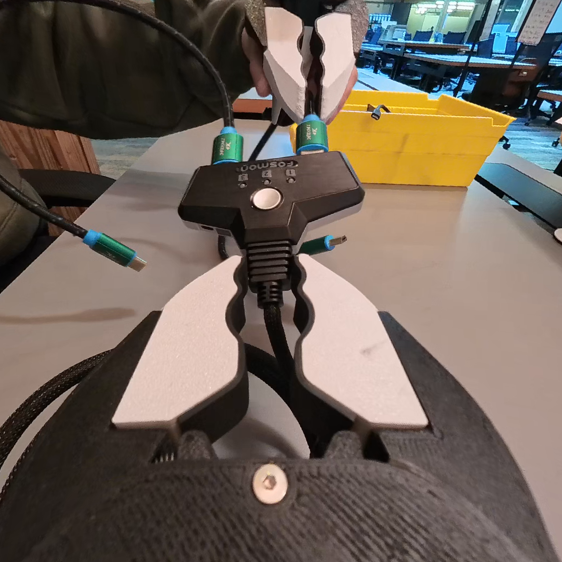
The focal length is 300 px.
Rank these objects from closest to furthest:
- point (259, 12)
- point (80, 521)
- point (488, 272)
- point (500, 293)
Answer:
point (80, 521)
point (259, 12)
point (500, 293)
point (488, 272)

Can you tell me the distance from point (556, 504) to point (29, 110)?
1.781 ft

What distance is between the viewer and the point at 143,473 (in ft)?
0.167

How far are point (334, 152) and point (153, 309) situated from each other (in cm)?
18.0

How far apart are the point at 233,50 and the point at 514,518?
36.8 centimetres

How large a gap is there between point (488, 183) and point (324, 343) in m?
0.581

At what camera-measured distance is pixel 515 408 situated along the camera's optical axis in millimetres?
197

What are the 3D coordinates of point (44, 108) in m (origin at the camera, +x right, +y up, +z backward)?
(-0.264, 0.193, -0.315)

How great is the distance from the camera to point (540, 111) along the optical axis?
447.5 centimetres

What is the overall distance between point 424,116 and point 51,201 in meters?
0.533

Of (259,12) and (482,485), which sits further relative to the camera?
(259,12)

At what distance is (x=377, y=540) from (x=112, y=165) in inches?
111.56

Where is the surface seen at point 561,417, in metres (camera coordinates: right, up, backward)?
(0.176, -0.086, -0.195)

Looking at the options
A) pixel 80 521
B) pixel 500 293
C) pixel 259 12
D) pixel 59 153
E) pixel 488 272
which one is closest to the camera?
pixel 80 521

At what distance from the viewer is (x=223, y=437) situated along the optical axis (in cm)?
16.8

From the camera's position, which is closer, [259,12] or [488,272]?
[259,12]

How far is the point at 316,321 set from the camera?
0.091 meters

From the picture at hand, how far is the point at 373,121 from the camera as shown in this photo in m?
0.405

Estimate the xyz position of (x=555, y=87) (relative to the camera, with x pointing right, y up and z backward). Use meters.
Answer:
(3.645, 2.594, -4.077)

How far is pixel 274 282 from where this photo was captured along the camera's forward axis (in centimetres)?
13.3

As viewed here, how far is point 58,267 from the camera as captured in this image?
0.269m

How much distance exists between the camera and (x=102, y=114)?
331 millimetres
